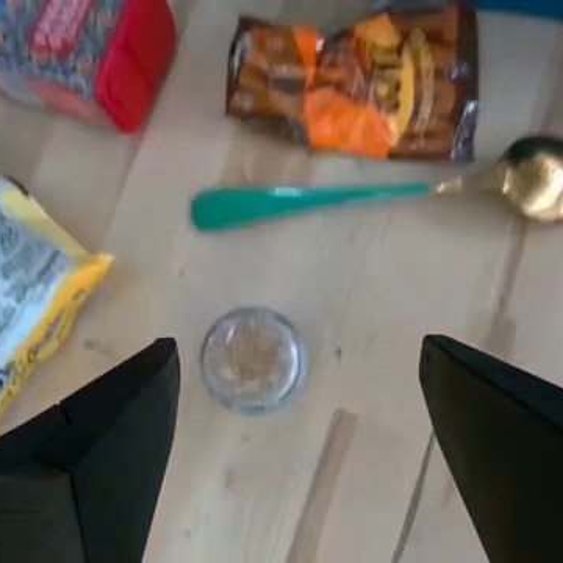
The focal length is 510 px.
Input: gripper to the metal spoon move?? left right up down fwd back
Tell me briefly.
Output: That's 11.8 centimetres right, 1.9 centimetres up and 13.4 centimetres forward.
